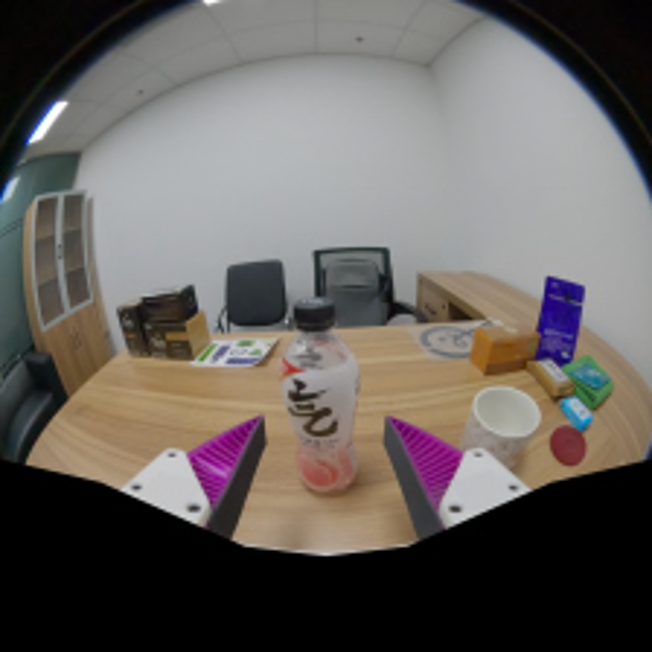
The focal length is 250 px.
distance from camera to the spot at pixel 464,446 (mm) = 236
the spot at pixel 117,388 observed depth (mm) = 419
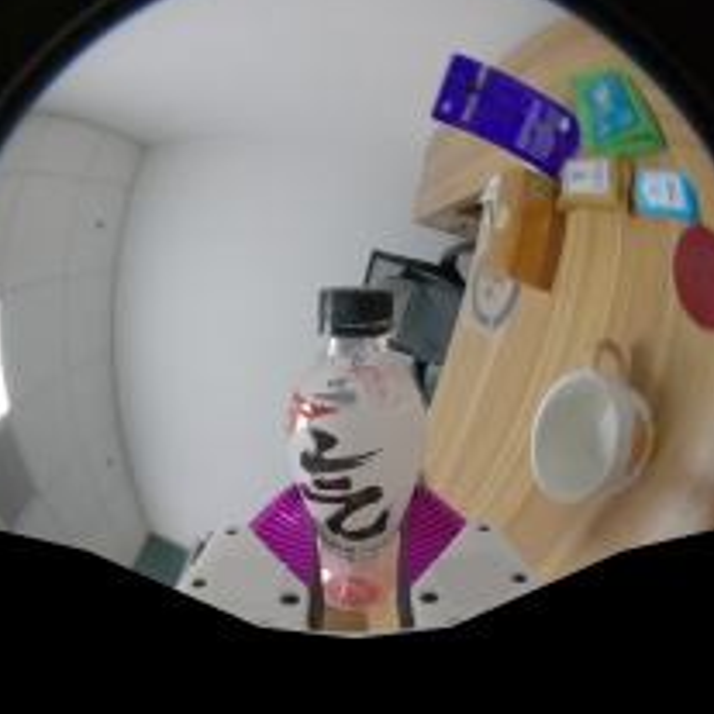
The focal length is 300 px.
distance from camera to the spot at pixel 336,115 (mm) = 1314
the spot at pixel 201,357 observed depth (mm) = 1725
